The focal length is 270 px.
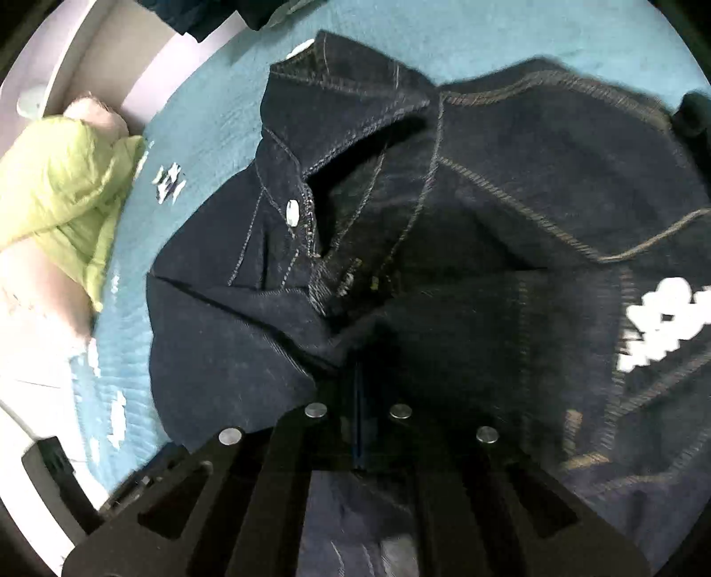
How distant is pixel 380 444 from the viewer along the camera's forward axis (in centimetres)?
6.9

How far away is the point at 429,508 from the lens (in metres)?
0.043

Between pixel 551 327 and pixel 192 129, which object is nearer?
pixel 551 327

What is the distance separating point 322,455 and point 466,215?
11.7cm

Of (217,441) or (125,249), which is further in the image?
(125,249)

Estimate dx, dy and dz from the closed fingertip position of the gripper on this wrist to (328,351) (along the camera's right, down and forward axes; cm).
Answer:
(-1.4, -0.6, 0.3)

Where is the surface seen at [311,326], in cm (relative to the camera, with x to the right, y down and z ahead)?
(-2.3, 1.9, 14.0)

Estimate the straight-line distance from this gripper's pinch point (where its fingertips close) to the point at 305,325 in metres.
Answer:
0.035

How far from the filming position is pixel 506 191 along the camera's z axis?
0.113m

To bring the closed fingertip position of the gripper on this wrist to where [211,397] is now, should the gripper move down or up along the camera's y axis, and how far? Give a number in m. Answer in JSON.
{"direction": "down", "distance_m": 0.042}

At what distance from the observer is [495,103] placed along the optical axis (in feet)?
0.393

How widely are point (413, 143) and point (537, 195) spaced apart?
74 millimetres

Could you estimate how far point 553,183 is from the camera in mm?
101

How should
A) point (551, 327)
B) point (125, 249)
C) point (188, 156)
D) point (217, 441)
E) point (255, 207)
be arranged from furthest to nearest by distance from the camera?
point (125, 249) → point (188, 156) → point (255, 207) → point (551, 327) → point (217, 441)

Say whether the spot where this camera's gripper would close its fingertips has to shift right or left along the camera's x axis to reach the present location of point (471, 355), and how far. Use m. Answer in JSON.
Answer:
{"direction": "right", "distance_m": 0.048}

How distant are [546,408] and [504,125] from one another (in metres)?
0.145

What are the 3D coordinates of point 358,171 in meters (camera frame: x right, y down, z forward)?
(0.001, -0.067, 0.145)

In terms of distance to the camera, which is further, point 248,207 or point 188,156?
point 188,156

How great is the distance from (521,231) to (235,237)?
0.196 m

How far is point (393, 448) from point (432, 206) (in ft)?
0.360

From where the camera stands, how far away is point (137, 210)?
1.244 ft

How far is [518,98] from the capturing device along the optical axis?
0.369 feet

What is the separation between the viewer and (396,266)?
5.21 inches

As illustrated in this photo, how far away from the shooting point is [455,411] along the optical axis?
10.4 cm

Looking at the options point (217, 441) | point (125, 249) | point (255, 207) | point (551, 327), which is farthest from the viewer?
point (125, 249)

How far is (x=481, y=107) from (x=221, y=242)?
0.216m

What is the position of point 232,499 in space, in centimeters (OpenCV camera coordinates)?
(-3.0, 5.1, 4.7)
